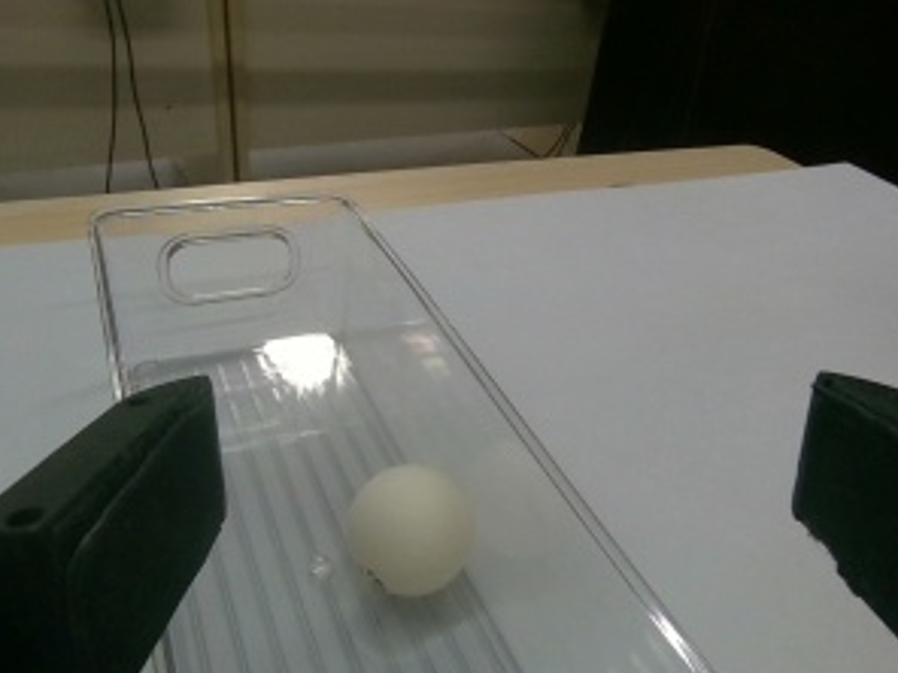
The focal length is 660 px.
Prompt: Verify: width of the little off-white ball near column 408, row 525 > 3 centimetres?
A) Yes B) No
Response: A)

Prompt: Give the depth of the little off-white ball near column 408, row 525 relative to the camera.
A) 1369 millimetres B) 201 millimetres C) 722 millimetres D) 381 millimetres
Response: B)

